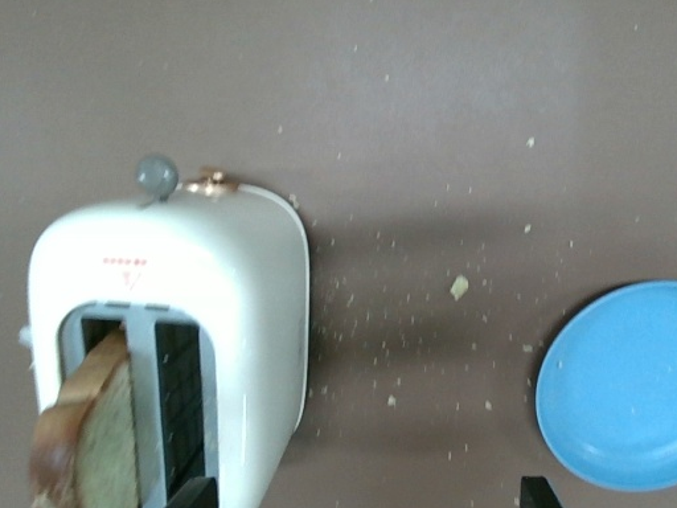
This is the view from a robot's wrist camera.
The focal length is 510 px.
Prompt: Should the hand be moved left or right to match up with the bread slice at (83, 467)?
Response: left

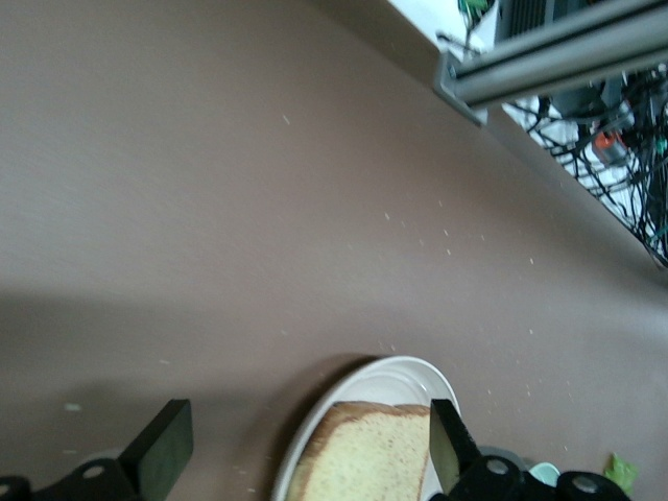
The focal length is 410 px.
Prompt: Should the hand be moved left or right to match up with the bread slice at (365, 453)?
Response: right

